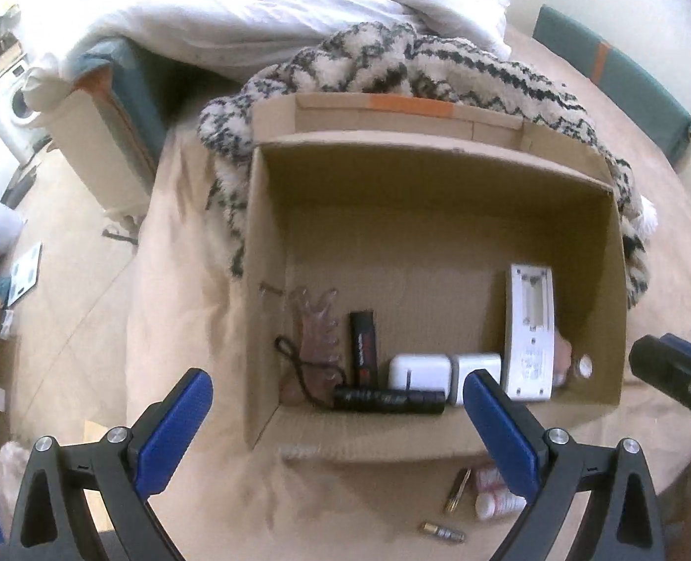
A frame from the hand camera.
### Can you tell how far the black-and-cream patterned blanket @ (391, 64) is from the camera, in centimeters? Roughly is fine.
30

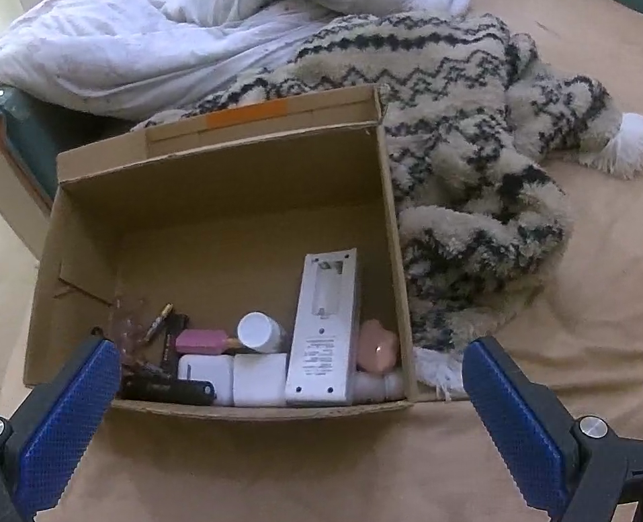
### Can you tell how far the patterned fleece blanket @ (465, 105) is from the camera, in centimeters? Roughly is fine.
39

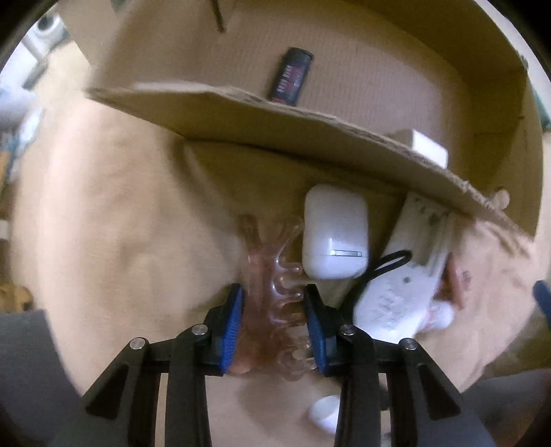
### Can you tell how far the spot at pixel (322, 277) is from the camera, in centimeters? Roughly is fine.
11

